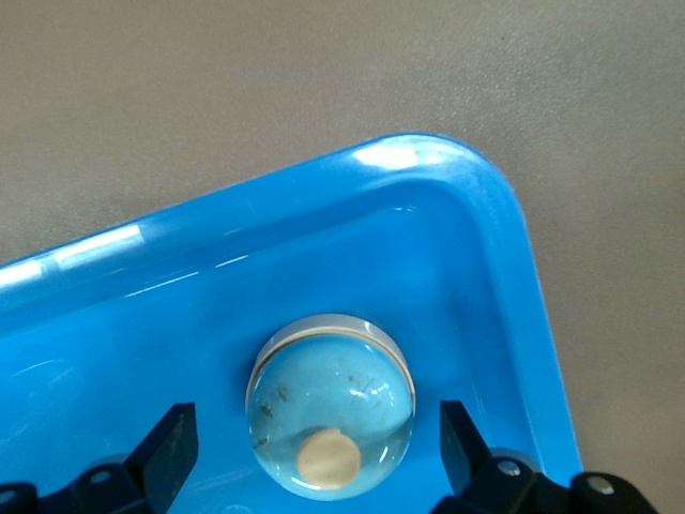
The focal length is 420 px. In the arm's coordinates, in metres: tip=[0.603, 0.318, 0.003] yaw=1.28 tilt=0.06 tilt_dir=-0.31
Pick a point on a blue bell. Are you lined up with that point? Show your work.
Blue bell: pixel (329, 418)
Where the gripper would land: (317, 409)
Error right in the image ≈ 0.006 m
Error up in the image ≈ 0.015 m (measured parallel to the ground, though from here the point appears below the landing spot)
Image right, in the arm's axes = (cos(yaw), sin(yaw)) = (cos(1.28), sin(1.28)) = (0.287, 0.958)
Image up, in the arm's axes = (-sin(yaw), cos(yaw)) = (-0.958, 0.287)
Move = error right × image right + error up × image up = 0.006 × (0.287, 0.958) + 0.015 × (-0.958, 0.287) = (-0.013, 0.010) m
New position = tip + move = (0.603, 0.318) + (-0.013, 0.010) = (0.590, 0.328) m
Distance to move = √((-0.013)² + 0.010²) = 0.016 m
Lined up (within 0.02 m)? 0.016 < 0.02, so yes
